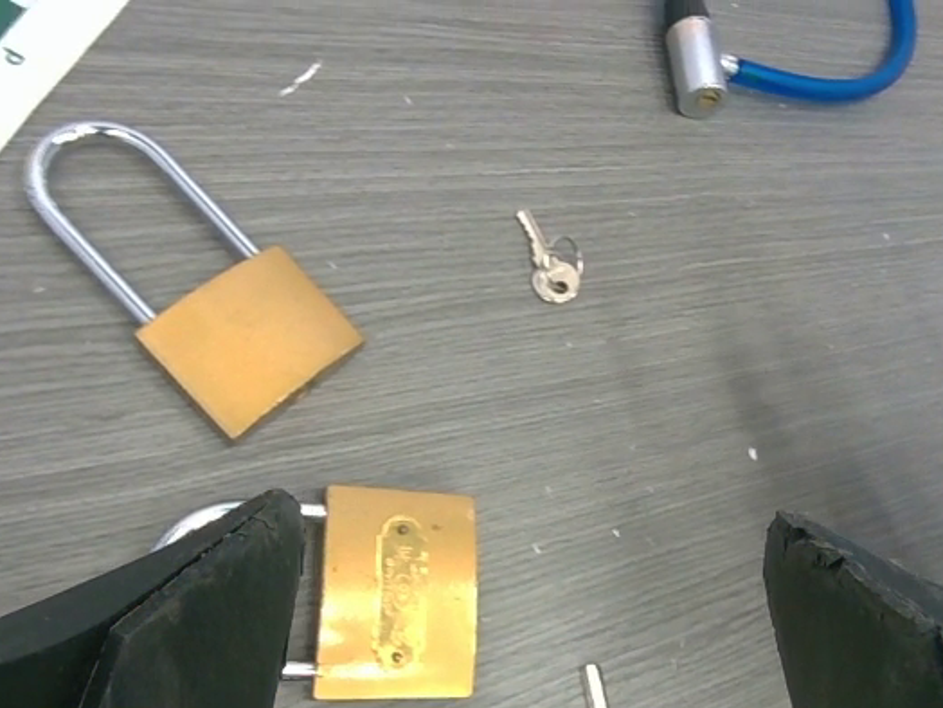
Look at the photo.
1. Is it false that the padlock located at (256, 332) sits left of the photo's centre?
no
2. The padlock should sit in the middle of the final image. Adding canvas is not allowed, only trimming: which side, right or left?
right
